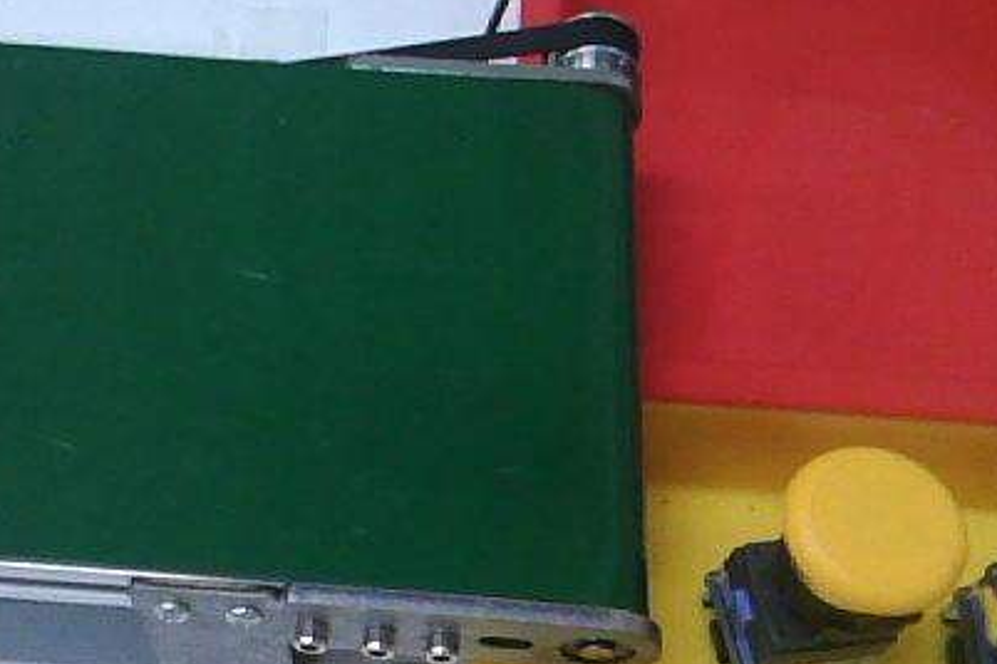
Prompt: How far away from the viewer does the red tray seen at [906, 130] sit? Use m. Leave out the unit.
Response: 0.412

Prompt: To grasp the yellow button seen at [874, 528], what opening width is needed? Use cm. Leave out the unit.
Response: 3.7

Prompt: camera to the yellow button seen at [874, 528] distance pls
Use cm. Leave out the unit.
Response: 25.9

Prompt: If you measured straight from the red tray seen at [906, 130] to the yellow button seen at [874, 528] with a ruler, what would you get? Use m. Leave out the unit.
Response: 0.210

